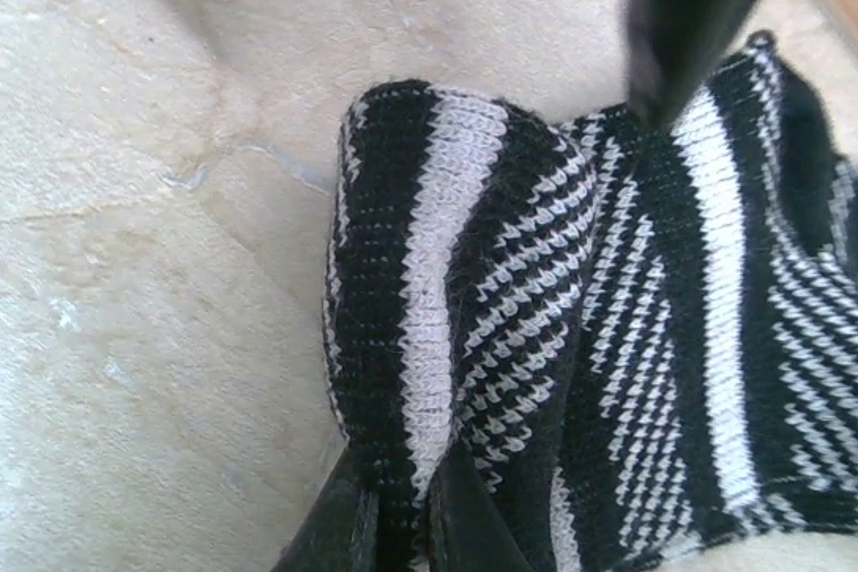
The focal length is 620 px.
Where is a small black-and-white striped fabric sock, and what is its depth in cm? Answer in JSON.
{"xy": [656, 342], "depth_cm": 10.8}
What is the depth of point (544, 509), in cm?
9.2
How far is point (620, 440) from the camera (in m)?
0.104
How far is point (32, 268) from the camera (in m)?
0.096
